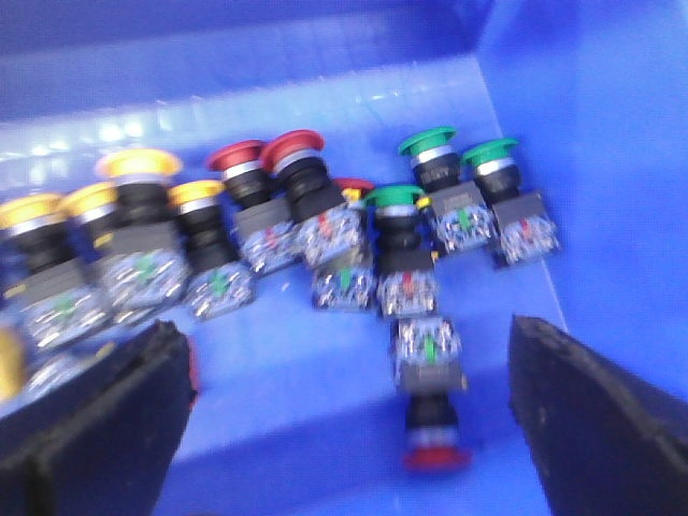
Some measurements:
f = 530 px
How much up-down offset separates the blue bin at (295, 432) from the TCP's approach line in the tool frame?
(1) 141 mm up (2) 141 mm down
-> 2
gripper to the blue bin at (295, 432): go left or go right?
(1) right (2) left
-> 2
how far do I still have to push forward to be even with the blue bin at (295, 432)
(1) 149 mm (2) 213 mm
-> 1
